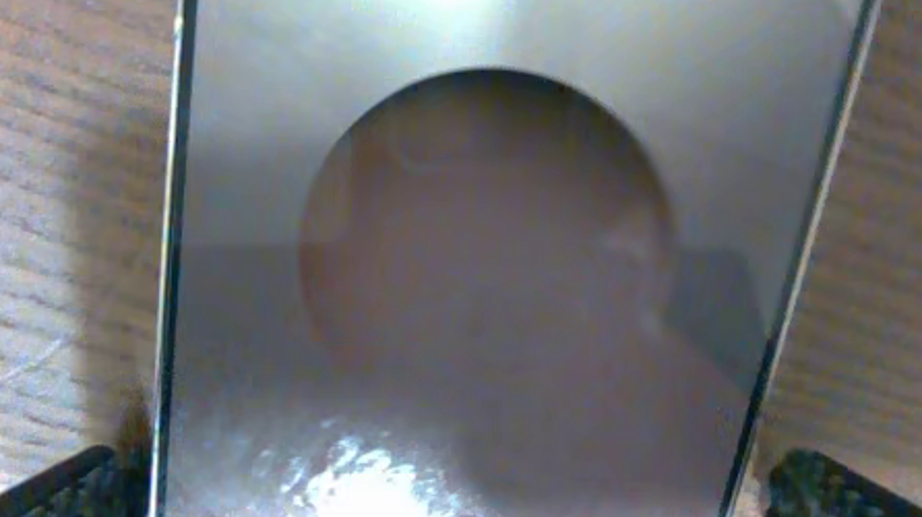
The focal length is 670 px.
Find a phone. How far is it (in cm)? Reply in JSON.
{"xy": [517, 71], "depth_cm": 8.5}
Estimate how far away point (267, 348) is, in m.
0.092
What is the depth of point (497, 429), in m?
0.097
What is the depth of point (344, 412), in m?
0.095
